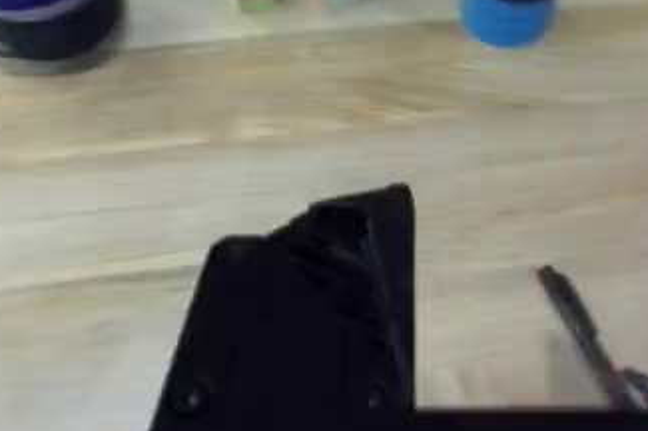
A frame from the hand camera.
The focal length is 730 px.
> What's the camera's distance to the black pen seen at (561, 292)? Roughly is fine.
~48 cm
